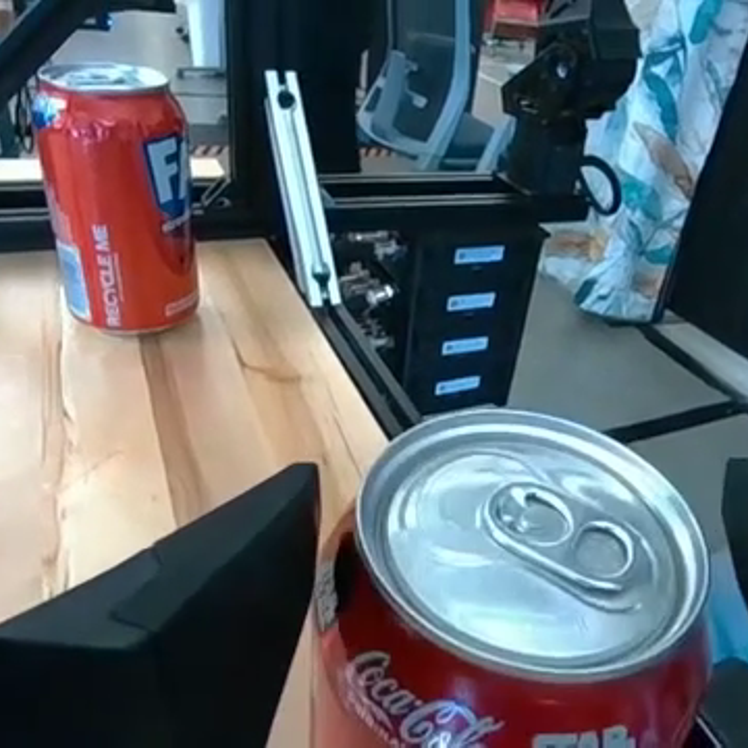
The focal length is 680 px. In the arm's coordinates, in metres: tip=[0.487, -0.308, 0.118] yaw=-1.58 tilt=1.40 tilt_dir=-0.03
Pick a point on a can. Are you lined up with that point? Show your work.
Can: at (107, 113)
Where the gripper would land if lowered vertically: (521, 501)
Gap right in the picture: about -0.169 m
Gap up in the picture: about 0.226 m
Picture right, in the arm's axes = (cos(yaw), sin(yaw)) = (cos(-1.58), sin(-1.58)) = (-0.009, -1.000)
Picture up, in the arm's axes = (-sin(yaw), cos(yaw)) = (1.000, -0.009)
Move = gap right * picture right + gap up * picture up = -0.169 * (-0.009, -1.000) + 0.226 * (1.000, -0.009) = (0.228, 0.167) m
Target = tip + move = (0.487, -0.308) + (0.228, 0.167) = (0.715, -0.141) m
Length of the move = sqrt(0.228^2 + 0.167^2) = 0.283 m
Lined up (within 0.02 m)? 0.283 >= 0.02, so no
